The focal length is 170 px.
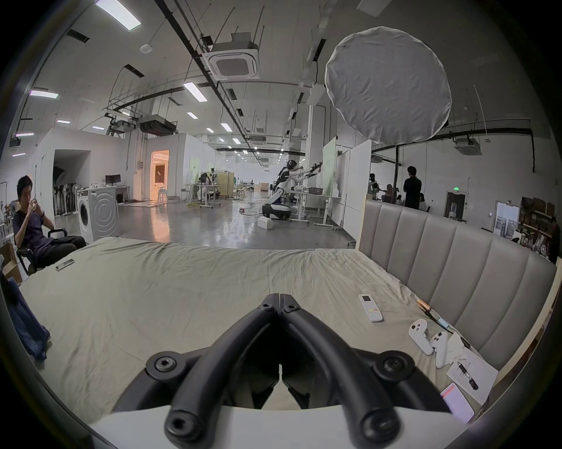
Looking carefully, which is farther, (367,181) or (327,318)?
(367,181)

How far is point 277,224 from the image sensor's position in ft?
12.183

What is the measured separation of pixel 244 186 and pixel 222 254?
625.0cm

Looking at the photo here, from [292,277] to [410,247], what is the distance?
55.7 centimetres

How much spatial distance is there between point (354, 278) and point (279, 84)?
6.981m

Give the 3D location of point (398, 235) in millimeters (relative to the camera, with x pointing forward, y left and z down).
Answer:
(681, -572, 51)

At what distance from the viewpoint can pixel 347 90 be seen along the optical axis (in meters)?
0.798

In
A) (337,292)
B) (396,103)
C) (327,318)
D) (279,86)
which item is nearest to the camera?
(327,318)

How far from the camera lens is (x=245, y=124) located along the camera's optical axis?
696.4 centimetres

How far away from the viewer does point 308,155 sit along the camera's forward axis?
5525 mm

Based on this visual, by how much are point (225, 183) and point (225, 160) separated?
1102 mm

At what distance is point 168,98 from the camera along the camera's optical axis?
440.9cm

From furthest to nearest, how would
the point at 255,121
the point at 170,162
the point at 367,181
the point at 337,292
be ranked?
the point at 255,121 → the point at 170,162 → the point at 367,181 → the point at 337,292

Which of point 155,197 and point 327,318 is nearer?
point 327,318

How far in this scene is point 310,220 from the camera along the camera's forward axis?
430.9 cm

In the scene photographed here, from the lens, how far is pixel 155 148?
5.487 m

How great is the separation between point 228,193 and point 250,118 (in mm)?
3774

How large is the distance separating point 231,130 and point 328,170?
17.469 ft

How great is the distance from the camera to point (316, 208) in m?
5.650

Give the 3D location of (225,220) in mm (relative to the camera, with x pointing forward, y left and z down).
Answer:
(3789, 1322, -108)

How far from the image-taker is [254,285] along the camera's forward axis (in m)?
0.629

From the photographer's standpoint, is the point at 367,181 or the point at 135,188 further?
the point at 135,188

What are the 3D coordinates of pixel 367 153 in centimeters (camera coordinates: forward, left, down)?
(234.1, -141.4, -117.2)
